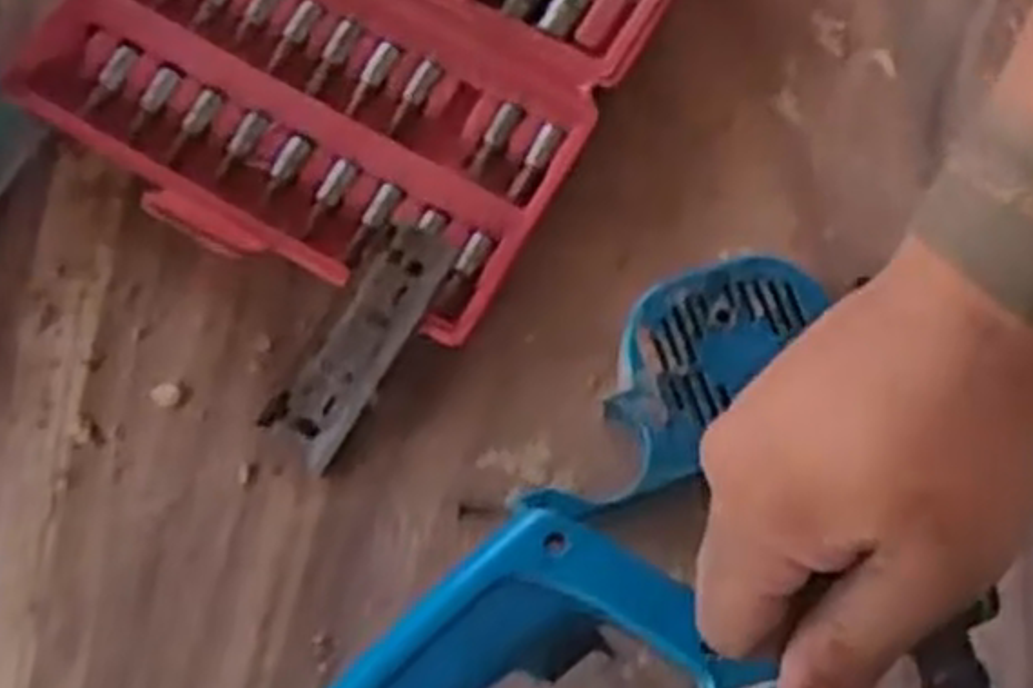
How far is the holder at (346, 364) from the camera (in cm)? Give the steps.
Edges: (442, 228), (301, 449)
Real size ≈ 10.9 cm
Apparent size = sqrt((442 - 301)^2 + (449 - 228)^2) = 262 px
Focal length ≈ 1310 px
Depth = focal length * real size / apparent size = 1310 * 10.9 / 262 = 54.5 cm
